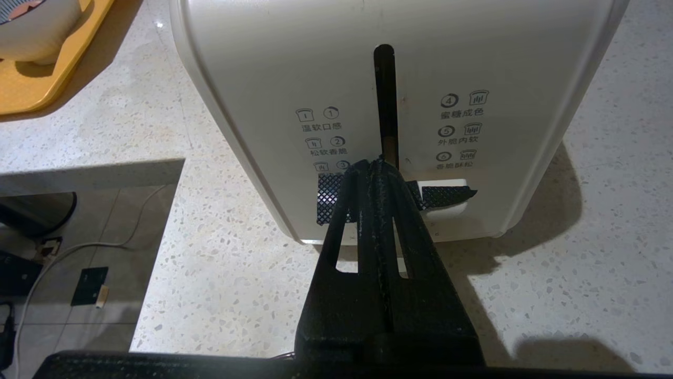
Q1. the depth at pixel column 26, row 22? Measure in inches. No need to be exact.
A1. 13 in

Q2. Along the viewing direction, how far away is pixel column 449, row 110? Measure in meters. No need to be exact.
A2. 0.10 m

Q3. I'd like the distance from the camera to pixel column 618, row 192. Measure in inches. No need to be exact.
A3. 8 in

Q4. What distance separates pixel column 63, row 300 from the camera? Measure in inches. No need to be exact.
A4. 48 in

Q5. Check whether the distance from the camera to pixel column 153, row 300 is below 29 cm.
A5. Yes

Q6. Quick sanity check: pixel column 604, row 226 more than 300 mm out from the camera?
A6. No

